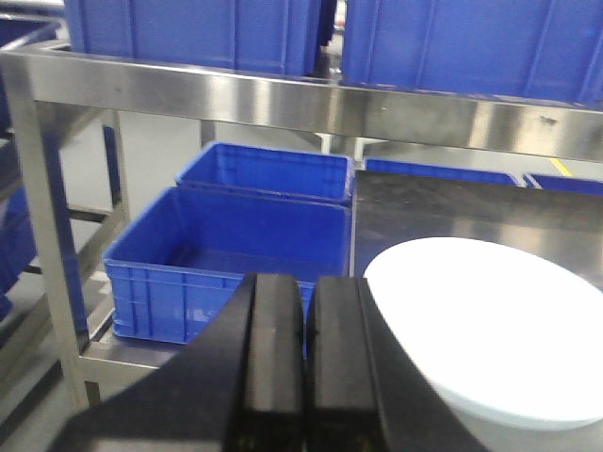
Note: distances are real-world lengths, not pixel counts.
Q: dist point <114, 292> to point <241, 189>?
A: 385mm
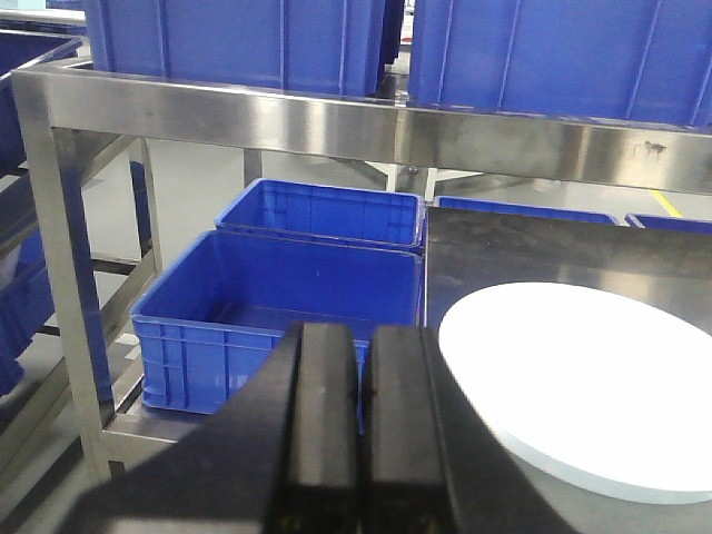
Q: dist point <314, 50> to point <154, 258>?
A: 1137mm
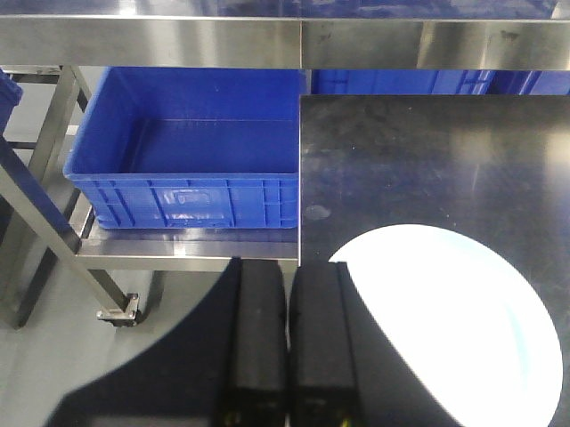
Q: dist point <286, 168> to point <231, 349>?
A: 910mm
